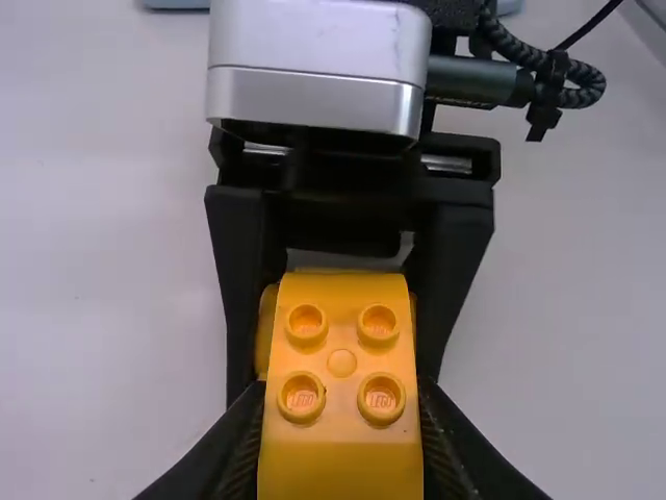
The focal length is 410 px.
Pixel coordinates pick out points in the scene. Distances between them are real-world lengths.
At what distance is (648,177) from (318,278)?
0.763ft

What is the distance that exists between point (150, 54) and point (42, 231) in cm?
19.7

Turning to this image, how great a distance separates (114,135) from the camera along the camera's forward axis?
0.265m

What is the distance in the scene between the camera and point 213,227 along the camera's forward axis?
4.97 inches

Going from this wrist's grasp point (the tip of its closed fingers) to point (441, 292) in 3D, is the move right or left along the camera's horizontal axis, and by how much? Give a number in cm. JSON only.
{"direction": "right", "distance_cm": 3.1}

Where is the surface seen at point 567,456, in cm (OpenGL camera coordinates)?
(8.1, -7.3, -14.4)

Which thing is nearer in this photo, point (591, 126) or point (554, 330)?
point (554, 330)

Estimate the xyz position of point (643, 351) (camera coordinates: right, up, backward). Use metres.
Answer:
(0.126, -0.041, -0.169)

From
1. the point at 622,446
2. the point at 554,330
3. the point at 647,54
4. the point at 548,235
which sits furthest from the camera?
the point at 647,54

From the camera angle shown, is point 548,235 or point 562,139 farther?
point 562,139

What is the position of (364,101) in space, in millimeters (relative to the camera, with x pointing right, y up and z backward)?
(5, 30, -81)

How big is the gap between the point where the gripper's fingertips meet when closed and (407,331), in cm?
2.2

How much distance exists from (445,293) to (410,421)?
5.3 cm

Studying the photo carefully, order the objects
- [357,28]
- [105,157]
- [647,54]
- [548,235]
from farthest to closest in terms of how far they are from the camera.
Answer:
[647,54] > [105,157] > [548,235] > [357,28]

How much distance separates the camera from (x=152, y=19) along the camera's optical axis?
0.379 metres

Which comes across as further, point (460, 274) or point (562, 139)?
point (562, 139)

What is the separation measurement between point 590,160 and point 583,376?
0.479ft

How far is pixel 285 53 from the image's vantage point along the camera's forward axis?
79 mm

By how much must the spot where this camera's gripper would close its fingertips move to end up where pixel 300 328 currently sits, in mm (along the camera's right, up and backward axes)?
(-10, 17, -1)

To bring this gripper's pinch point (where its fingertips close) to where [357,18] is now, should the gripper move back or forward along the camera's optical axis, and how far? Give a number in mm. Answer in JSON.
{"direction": "back", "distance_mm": 19}

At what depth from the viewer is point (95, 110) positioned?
0.931 feet

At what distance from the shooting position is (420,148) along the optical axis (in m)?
0.138

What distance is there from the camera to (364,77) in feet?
0.257

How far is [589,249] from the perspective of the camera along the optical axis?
203 mm

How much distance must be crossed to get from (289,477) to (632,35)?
0.441m

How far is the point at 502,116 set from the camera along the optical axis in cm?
27.5
